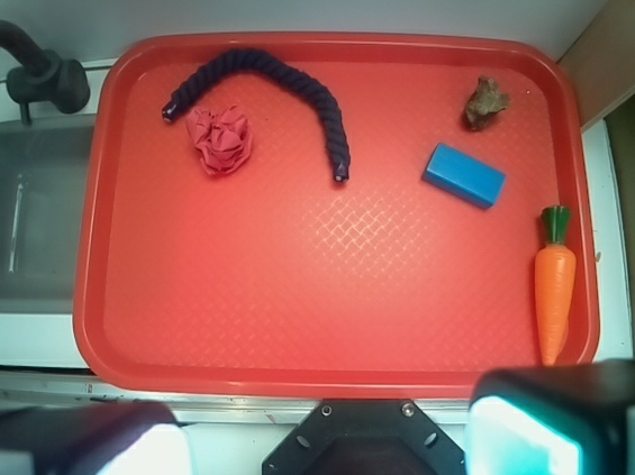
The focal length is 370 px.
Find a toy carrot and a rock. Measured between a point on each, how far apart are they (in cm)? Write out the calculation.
Toy carrot: at (553, 285), depth ≈ 28.4 cm
Rock: at (484, 102), depth ≈ 29.3 cm
Gap in the image plane ≈ 15.6 cm
Depth gap = 29.3 − 28.4 = 0.9 cm
Straight-line distance = √(gap in the image plane² + depth gap²) = √(15.6² + 0.9²) = 15.6 cm
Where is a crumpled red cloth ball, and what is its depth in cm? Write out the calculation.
Pixel: (220, 138)
Opposite edges: (215, 111), (226, 175)
Apparent size = √((226 − 215)² + (175 − 111)²) = 65 px
Physical size ≈ 5.0 cm
Distance = focal length × physical size / apparent size = 370 × 5.0 / 65 = 28.5 cm
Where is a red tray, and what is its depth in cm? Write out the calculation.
Pixel: (329, 293)
Opposite edges: (84, 212), (590, 219)
Apparent size = √((590 − 84)² + (219 − 212)²) = 506 px
Physical size ≈ 41.6 cm
Distance = focal length × physical size / apparent size = 370 × 41.6 / 506 = 30.4 cm
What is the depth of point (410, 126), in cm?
31.8
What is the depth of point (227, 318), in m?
0.298
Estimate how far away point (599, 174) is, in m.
0.326
